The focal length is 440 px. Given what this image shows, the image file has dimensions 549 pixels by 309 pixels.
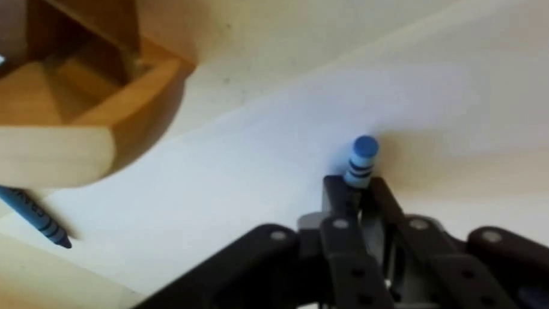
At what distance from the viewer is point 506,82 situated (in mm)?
124

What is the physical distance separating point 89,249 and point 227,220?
0.095m

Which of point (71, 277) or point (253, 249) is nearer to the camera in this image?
point (253, 249)

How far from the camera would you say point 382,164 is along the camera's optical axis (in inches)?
6.26

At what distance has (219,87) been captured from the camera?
13.7cm

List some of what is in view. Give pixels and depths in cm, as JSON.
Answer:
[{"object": "blue crayon", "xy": [363, 161], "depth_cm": 14.5}, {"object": "paper", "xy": [515, 116], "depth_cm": 13.4}]

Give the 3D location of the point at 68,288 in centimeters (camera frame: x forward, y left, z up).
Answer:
(30.2, 14.2, -9.2)

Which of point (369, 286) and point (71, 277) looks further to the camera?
point (71, 277)

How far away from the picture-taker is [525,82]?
0.123 metres

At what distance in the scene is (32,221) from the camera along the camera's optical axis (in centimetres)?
20.3

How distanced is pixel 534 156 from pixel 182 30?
0.392ft

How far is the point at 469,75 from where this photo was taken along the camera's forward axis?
0.406 feet

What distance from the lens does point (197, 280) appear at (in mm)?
101

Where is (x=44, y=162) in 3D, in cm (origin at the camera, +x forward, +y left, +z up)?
(10.1, 5.3, -0.2)

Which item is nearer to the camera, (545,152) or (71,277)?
(545,152)

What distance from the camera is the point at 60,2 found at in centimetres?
9.5

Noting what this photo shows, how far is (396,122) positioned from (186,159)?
79mm
